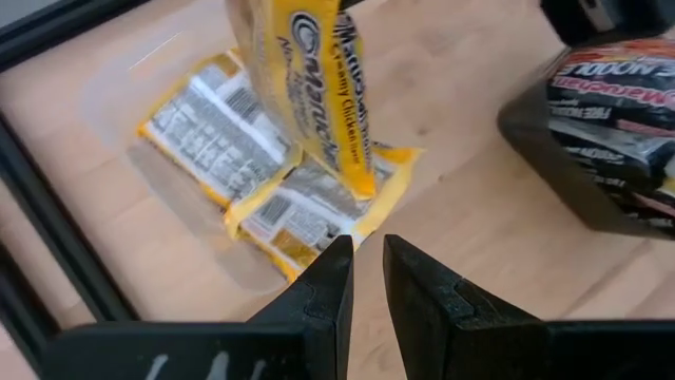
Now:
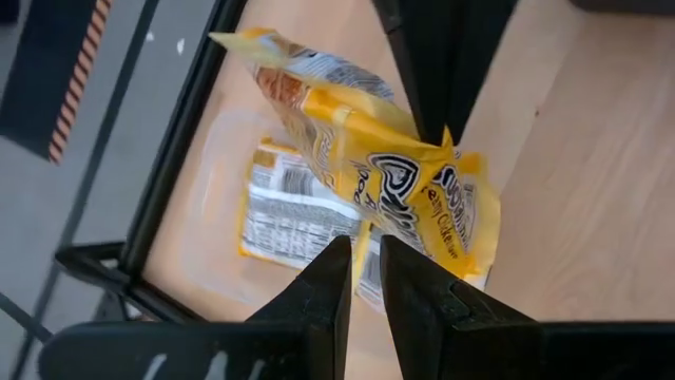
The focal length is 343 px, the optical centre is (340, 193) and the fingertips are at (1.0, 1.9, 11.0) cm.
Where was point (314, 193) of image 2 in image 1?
[254, 124]
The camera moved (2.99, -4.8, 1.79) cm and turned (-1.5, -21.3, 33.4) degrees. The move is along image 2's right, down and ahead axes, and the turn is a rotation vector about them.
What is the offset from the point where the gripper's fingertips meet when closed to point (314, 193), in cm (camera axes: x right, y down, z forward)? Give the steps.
Same point in image 1: (254, 124)
Lens distortion: small
Without the rotation = (254, 124) rotated by (1.5, 21.3, -33.4) degrees = (351, 139)
Parallax in y = 139 - 193 = -54 px
Pixels from centre = 139 - 193 = -54 px
Depth = (focal length × move down - pixels from centre × move ahead) / parallax = (343 × (-4.8) - (-54) × 1.79) / (-54) = (-1646.4 - (-96.66)) / (-54) = -1549.74 / (-54) = 28.7 cm
Right of the camera = (x - centre x) × depth / focal length = (314 - 340) × 28.7 / 343 = -2.2 cm
Down from the camera = (y - centre y) × depth / focal length = (193 - 193) × 28.7 / 343 = 0.0 cm
From the fingertips = (right, down, depth) - fingertips = (-2.2, 0.0, 28.7) - (1.0, 1.9, 11.0) = (-3.2, -1.9, 17.7) cm
Between the fingers? no
